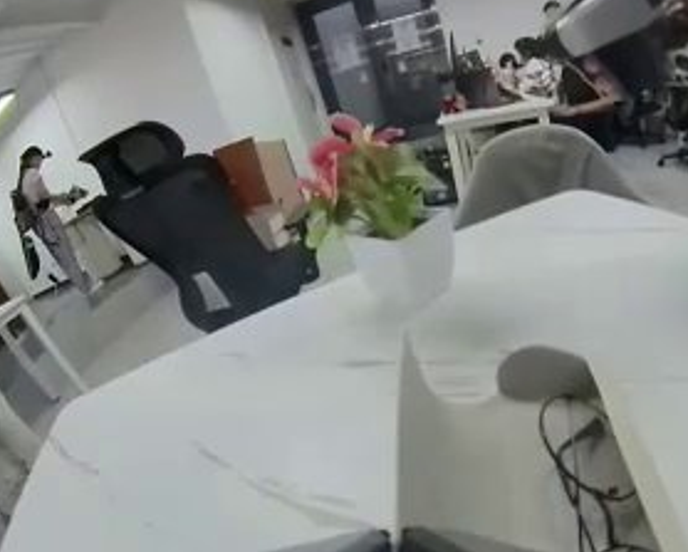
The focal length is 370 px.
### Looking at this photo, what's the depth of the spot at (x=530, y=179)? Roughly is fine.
77 cm

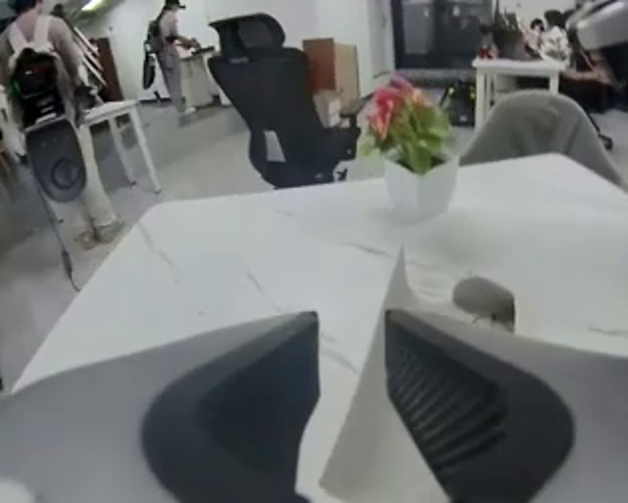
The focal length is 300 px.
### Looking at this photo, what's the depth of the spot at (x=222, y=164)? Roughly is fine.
275 cm

